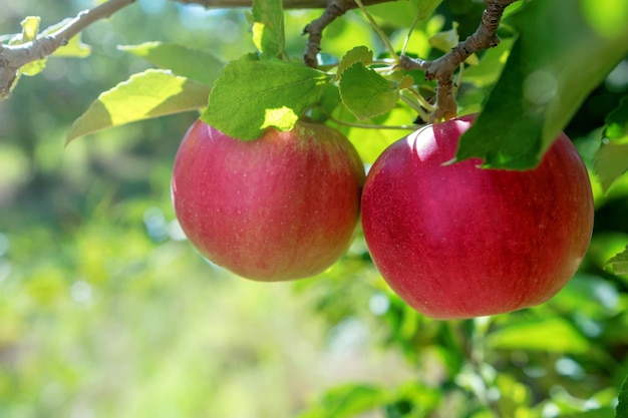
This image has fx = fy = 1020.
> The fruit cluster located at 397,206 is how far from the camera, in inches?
13.7 inches
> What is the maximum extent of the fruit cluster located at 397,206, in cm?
14.7 centimeters
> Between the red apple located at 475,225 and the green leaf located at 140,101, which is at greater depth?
the green leaf
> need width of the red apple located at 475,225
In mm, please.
77 millimeters
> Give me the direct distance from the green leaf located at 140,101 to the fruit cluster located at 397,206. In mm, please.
115 millimeters
